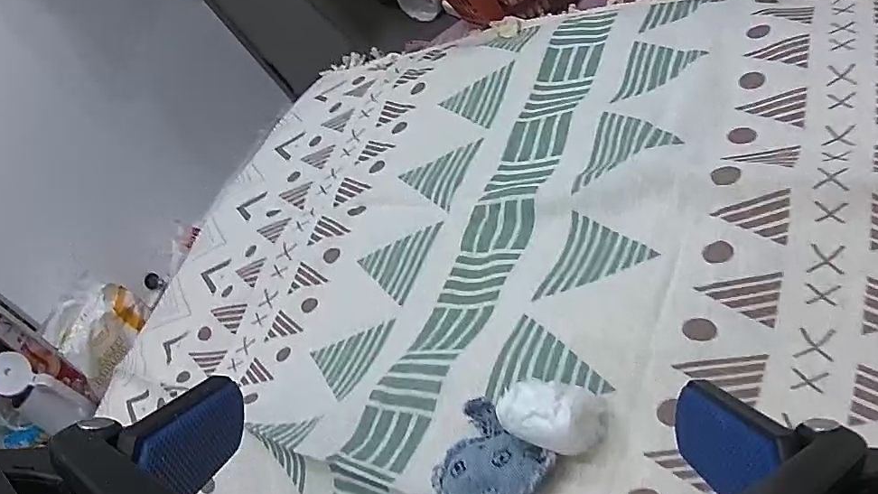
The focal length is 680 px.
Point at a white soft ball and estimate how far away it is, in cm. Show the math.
Position in the image: (561, 417)
Edges: (540, 445), (563, 383)
Apparent size = sqrt((563 - 540)**2 + (445 - 383)**2) = 66 px
True size ~ 3.0 cm
Distance from the camera = focal length * true size / apparent size = 680 * 3.0 / 66 = 30.9 cm
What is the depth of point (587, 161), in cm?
44.1
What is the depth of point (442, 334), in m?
0.422
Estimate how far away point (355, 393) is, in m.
0.423
